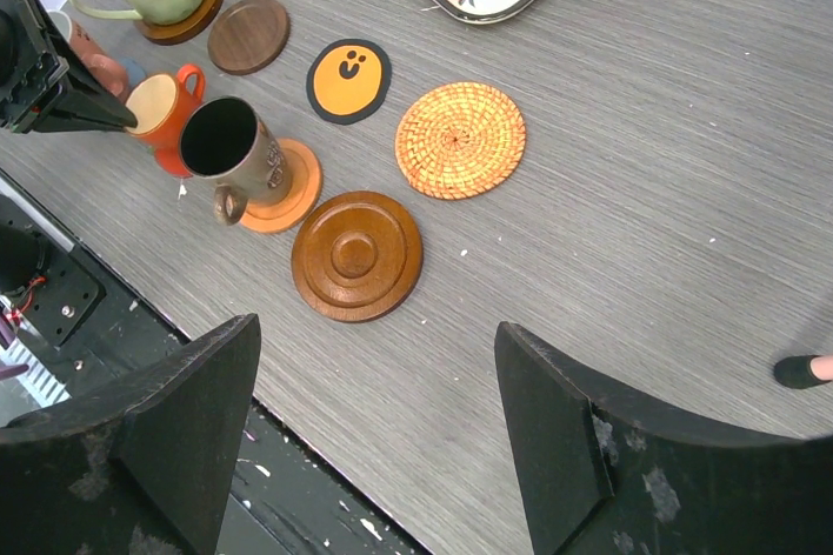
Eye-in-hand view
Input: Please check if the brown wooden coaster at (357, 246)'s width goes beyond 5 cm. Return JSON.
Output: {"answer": true}
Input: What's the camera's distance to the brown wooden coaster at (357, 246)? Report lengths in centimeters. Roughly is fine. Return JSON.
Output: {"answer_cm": 41}
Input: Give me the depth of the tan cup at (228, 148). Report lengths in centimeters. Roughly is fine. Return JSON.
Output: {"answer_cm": 41}
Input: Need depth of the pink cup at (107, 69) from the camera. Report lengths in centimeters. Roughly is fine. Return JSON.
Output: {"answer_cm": 46}
